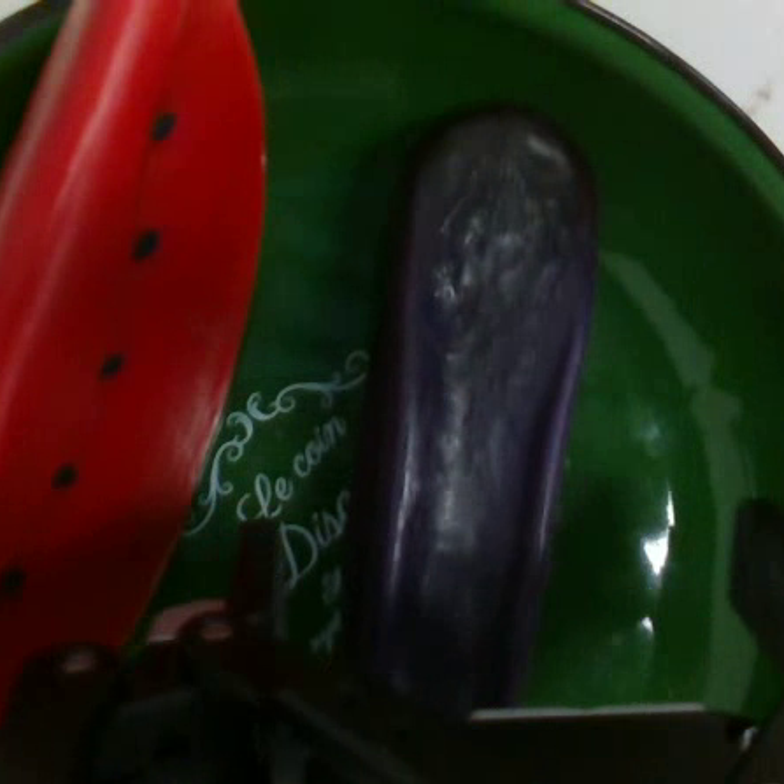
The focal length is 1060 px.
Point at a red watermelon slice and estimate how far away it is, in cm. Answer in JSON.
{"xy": [67, 402], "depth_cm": 14.5}
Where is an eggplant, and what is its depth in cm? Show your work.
Position in the image: (483, 402)
Edges: (369, 390), (570, 425)
Apparent size = √((570 − 369)² + (425 − 390)²) = 204 px
Actual size ≈ 3.6 cm
Depth = focal length × actual size / apparent size = 1060 × 3.6 / 204 = 18.7 cm
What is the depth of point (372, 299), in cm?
20.5
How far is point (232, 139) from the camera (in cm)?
16.3
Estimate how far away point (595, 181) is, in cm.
19.5
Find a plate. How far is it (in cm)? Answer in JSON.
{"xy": [681, 335], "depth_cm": 21.1}
